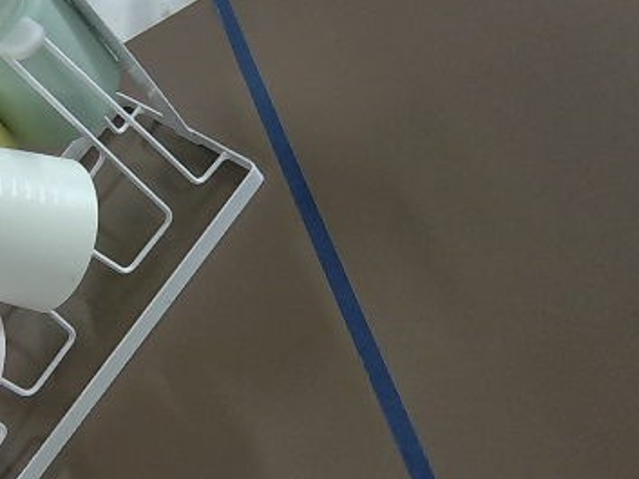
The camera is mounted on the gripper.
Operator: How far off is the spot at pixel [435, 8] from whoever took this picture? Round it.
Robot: 19 inches.
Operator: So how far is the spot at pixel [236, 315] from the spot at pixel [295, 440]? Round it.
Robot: 3 inches.
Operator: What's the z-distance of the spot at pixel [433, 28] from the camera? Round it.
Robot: 19 inches.
